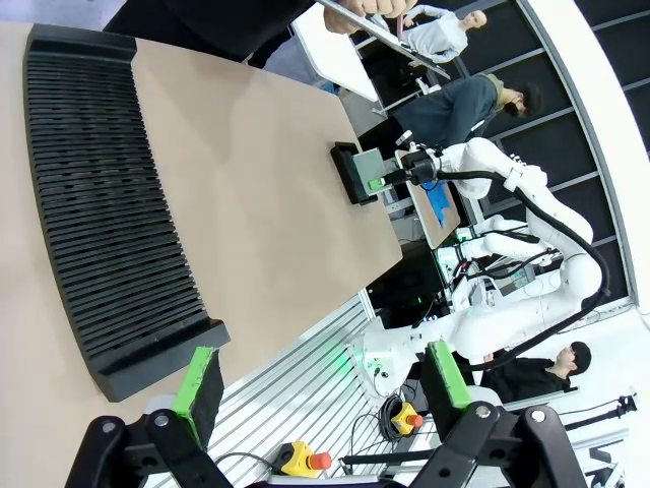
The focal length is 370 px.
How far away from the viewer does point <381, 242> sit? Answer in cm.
It's 107.7 centimetres away.

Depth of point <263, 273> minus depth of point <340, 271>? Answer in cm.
-21.6 centimetres, approximately.

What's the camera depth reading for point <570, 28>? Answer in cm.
It's 311.4 centimetres away.

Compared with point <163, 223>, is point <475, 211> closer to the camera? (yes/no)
No.

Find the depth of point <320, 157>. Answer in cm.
Looks like 93.3 centimetres.

